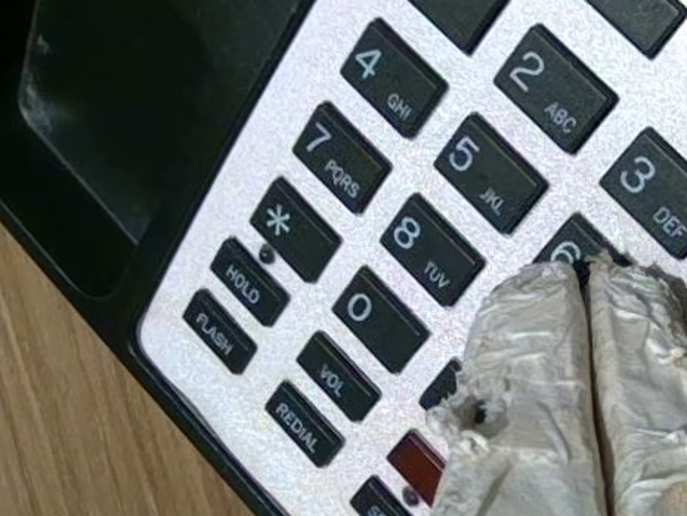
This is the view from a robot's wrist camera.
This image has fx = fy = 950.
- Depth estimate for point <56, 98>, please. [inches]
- 8.0 in
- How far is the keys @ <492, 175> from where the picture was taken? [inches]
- 5.3 in
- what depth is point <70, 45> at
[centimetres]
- 19.4 cm
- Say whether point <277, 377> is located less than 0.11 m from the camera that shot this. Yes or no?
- no
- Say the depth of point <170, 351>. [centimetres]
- 18.1 cm
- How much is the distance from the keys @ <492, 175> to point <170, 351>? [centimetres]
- 7.6 cm
